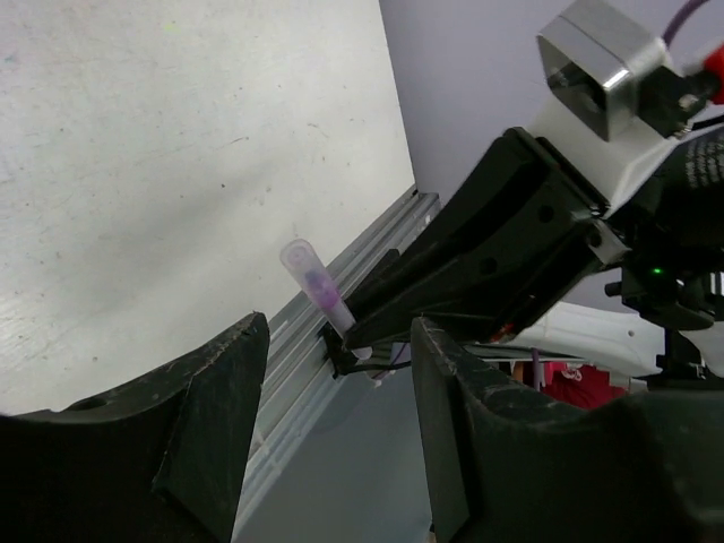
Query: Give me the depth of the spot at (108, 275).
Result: 10.9in.
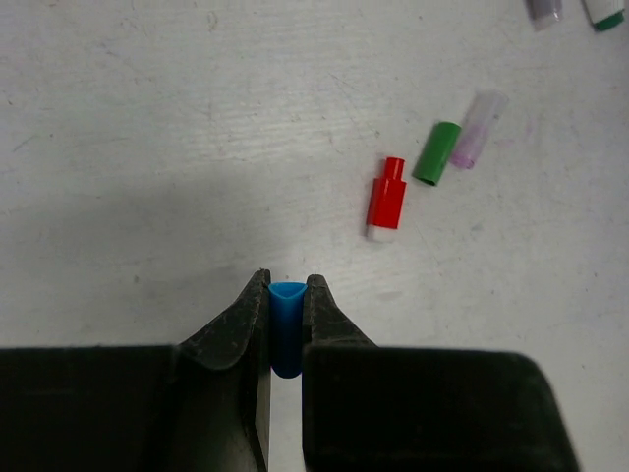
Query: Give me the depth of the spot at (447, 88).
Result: 7.6in.
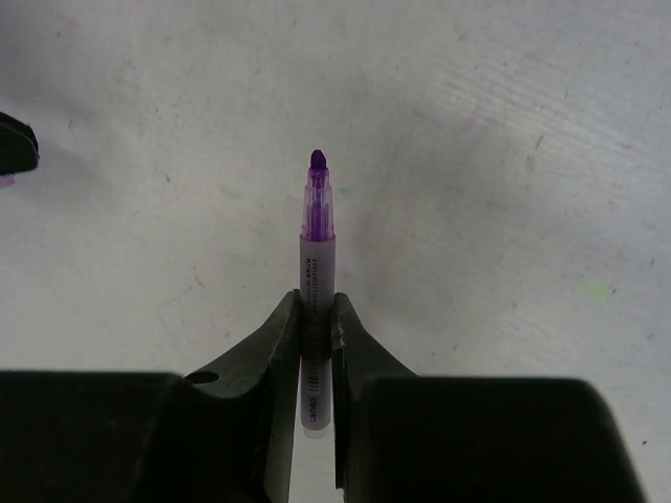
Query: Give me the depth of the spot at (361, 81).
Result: 6.9in.
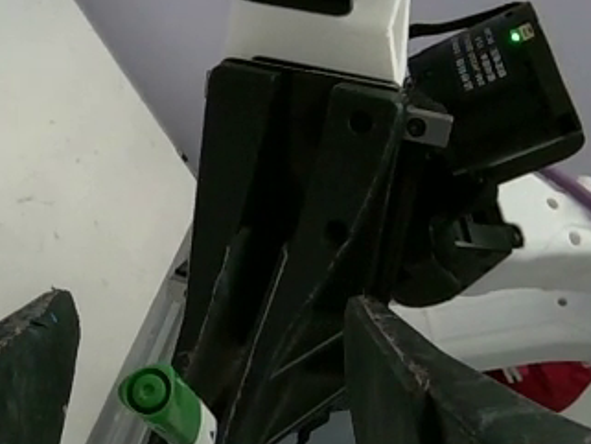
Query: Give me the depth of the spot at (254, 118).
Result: 8.6in.
